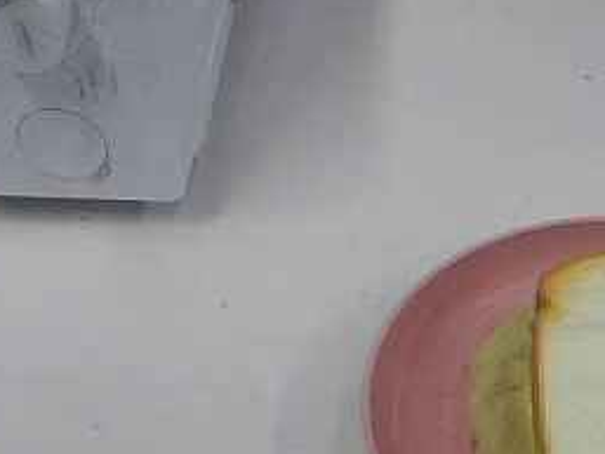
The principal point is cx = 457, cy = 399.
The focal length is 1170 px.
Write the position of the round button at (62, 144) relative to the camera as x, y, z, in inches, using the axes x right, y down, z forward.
(-6.4, -4.0, 19.1)

